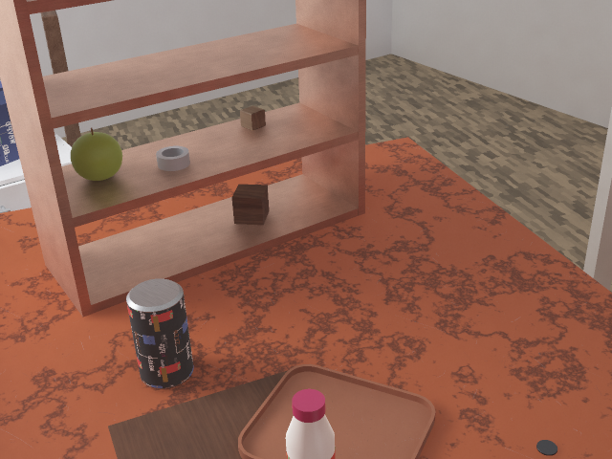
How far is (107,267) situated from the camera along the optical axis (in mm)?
1146

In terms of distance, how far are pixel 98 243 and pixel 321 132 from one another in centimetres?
39.6

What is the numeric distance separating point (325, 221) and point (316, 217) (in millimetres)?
19

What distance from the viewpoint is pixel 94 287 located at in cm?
110.0

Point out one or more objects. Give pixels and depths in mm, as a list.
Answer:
- can [161,333]: 880 mm
- tray [350,412]: 875 mm

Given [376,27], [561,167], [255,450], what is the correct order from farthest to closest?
[376,27], [561,167], [255,450]

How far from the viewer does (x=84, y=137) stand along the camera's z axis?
1061mm

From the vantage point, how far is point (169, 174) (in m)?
1.10

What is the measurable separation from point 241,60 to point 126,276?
0.36 m

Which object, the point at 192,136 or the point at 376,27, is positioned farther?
the point at 376,27

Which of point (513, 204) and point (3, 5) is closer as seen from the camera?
point (3, 5)

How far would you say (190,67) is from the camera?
1.08m

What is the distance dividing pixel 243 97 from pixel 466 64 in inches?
47.51

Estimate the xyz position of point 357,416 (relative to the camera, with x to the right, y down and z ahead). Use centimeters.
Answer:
(5.8, 21.3, 86.9)

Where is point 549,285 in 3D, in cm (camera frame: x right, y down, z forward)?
(34.8, 8.0, 109.0)

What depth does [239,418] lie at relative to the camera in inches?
34.54

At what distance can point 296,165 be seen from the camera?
147.0cm

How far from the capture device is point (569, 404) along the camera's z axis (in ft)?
2.88
